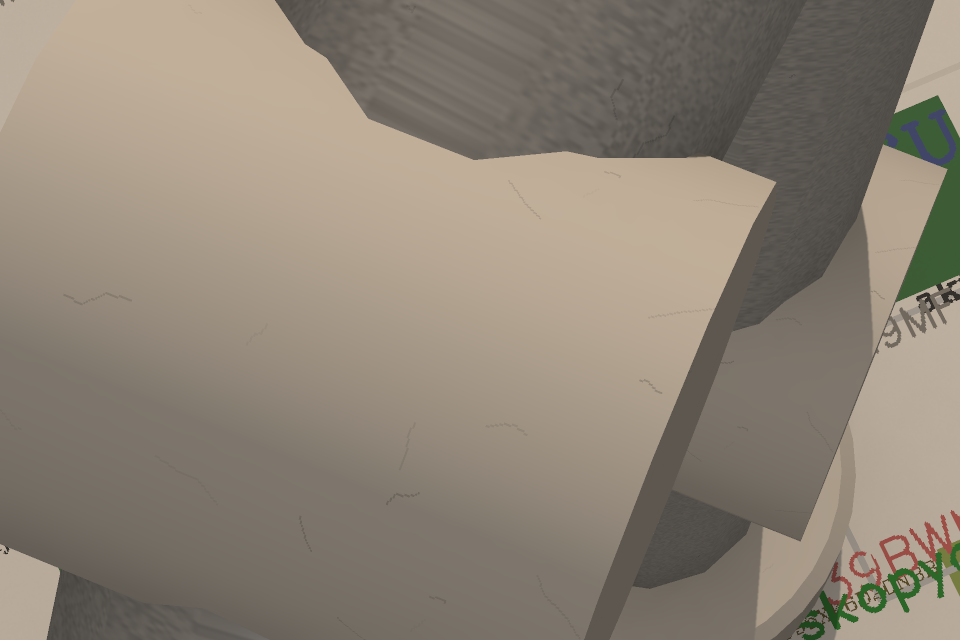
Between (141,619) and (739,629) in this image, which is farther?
(739,629)

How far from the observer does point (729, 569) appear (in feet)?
2.90

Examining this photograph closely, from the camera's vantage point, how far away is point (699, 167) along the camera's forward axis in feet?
1.51

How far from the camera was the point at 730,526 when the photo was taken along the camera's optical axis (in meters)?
0.85

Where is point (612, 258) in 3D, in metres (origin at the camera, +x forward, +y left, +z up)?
(0.439, -0.016, 0.008)

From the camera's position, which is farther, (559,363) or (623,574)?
(623,574)

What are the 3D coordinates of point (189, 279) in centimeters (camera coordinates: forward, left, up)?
(43.6, 3.6, 0.5)

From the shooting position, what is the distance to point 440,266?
436mm

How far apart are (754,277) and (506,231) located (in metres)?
0.25

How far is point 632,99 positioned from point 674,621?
17.33 inches

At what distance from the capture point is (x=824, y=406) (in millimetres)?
699

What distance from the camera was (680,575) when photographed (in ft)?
2.88

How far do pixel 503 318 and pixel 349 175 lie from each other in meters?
0.03

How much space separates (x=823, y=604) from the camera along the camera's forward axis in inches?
36.06

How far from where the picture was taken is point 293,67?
0.45 metres

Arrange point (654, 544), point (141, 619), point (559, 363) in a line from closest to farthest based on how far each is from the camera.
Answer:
point (559, 363), point (141, 619), point (654, 544)

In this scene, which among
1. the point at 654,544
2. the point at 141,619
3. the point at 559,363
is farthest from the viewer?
the point at 654,544

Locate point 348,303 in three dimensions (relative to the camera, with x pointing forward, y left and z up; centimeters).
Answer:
(43.5, 1.6, 0.2)

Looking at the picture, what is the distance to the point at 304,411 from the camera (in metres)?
0.43

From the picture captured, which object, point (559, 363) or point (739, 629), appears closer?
point (559, 363)

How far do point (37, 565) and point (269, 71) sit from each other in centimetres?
48.7

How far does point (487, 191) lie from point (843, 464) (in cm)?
46.1

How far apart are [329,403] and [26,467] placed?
0.04 meters
